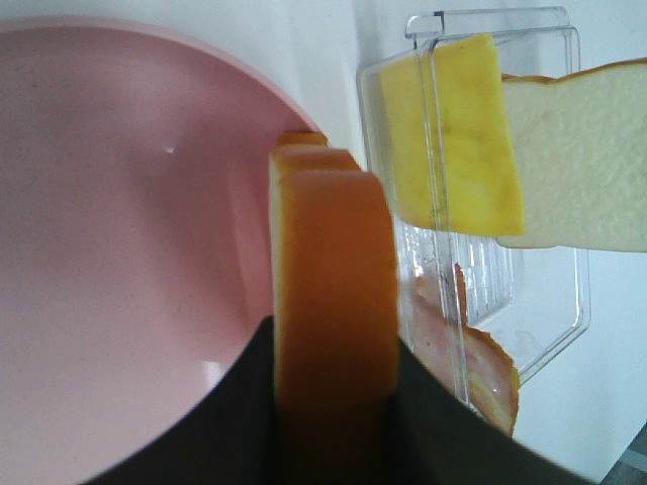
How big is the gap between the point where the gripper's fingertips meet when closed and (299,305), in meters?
0.049

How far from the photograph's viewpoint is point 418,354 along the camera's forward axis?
10.97 inches

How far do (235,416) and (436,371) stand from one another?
0.681 ft

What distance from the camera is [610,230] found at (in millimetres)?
282

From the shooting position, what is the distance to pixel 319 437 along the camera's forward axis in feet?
0.256

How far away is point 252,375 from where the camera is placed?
0.089 metres

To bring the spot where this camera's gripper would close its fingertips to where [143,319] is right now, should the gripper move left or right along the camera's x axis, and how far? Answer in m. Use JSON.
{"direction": "left", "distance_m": 0.067}

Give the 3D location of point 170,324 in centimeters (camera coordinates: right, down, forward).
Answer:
(-5.9, 4.1, 19.4)

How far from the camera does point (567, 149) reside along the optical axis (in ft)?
0.929

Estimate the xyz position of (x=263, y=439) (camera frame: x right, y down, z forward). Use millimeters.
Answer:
(-8, 31, 72)

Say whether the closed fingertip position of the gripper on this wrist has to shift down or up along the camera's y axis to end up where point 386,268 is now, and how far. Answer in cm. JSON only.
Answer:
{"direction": "up", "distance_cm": 2.4}

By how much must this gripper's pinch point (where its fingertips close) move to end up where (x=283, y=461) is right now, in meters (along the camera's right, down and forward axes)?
(-0.006, 0.006, -0.042)

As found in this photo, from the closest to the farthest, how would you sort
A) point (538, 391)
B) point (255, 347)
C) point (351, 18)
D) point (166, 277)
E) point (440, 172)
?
point (255, 347) < point (166, 277) < point (440, 172) < point (351, 18) < point (538, 391)

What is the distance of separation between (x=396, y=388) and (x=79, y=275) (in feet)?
0.428

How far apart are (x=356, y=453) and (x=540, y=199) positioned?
26.0 cm

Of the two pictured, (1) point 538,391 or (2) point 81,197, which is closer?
(2) point 81,197

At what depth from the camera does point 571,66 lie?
0.292 m

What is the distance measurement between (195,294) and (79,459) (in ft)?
0.225

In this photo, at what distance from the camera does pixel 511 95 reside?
0.298m

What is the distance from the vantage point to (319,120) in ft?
0.789

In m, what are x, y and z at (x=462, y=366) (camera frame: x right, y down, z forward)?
(0.068, 0.070, 0.241)

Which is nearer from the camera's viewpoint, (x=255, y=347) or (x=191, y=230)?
(x=255, y=347)

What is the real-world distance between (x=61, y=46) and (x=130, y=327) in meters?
0.098

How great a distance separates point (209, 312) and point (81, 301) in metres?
0.049

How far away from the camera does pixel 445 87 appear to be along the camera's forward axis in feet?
0.686

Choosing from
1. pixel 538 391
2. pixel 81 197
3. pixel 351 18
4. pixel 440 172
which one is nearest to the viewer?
pixel 81 197

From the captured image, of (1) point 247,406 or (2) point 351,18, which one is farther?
(2) point 351,18
